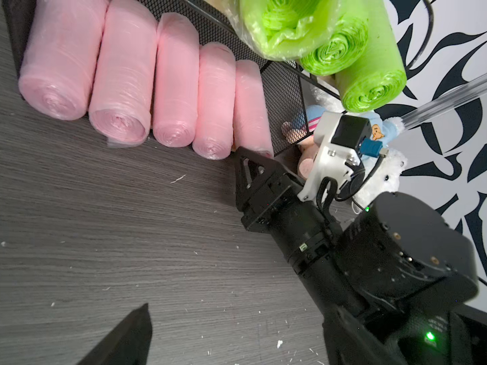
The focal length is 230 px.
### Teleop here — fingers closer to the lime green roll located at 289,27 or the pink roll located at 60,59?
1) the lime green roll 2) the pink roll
1

